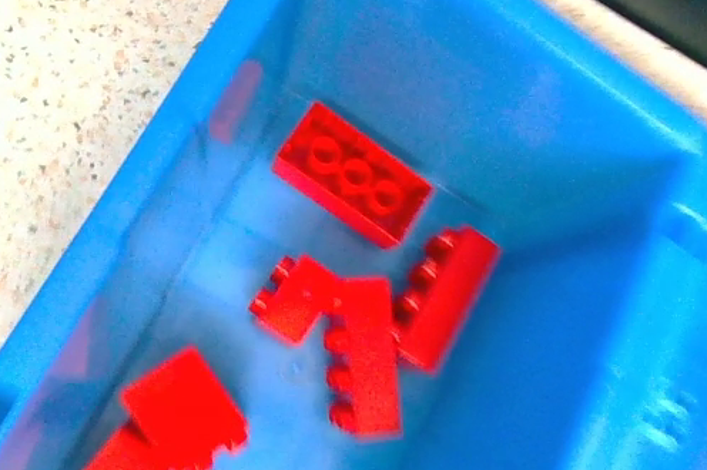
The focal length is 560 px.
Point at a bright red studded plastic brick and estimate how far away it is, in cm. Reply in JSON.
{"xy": [181, 408], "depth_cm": 20.3}
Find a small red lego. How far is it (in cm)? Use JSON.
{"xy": [362, 375], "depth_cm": 22.4}
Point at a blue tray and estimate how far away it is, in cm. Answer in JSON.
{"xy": [629, 372], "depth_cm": 16.4}
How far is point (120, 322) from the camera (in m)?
0.176
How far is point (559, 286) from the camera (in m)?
0.207
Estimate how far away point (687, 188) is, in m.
0.175
